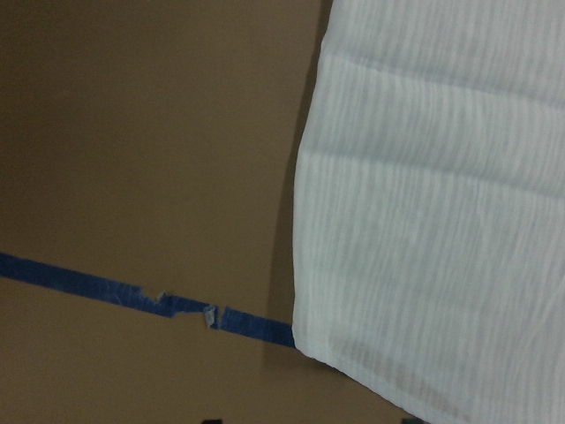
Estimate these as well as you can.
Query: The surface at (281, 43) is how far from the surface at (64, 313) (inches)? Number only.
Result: 6.0
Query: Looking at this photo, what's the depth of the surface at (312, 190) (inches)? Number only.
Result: 7.2
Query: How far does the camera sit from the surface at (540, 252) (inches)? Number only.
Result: 7.5
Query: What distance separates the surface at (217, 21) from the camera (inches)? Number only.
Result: 7.1
